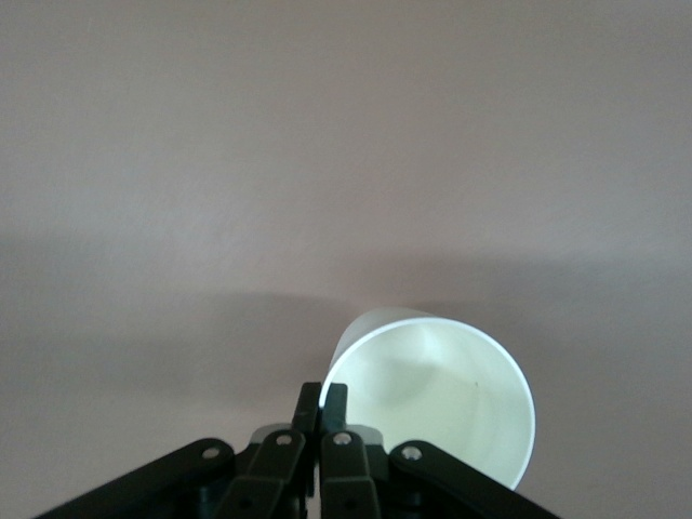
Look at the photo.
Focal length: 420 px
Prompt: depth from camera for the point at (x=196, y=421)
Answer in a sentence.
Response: That's 27.6cm.

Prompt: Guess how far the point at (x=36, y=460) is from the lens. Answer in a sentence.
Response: I'd say 27.3cm.

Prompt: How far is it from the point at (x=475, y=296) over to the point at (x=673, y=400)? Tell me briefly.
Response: Around 15.8cm.

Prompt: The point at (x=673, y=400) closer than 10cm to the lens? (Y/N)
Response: N.

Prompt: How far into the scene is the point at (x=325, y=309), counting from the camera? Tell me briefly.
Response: About 27.7cm from the camera.

